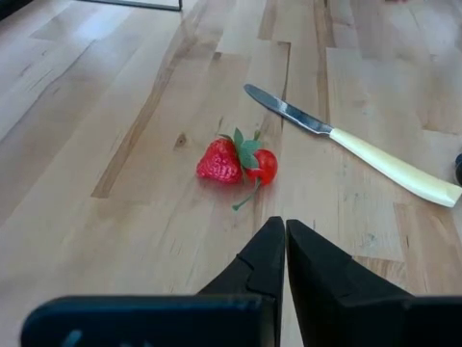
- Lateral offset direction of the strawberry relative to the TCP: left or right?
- Pretty sure it's left.
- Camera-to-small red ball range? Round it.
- Approximately 9 in.
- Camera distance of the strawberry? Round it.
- The depth is 9 in.
